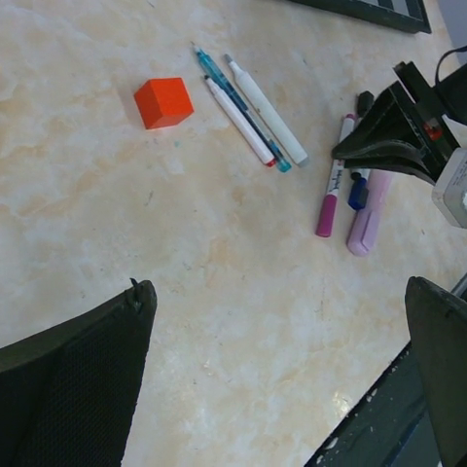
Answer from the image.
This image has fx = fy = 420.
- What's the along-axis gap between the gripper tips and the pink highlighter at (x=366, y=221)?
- 7 inches or so.
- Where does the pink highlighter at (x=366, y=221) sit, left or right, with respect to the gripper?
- Looks like right.
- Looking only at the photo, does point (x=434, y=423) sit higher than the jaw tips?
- No.
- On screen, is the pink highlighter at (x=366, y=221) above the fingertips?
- Yes.
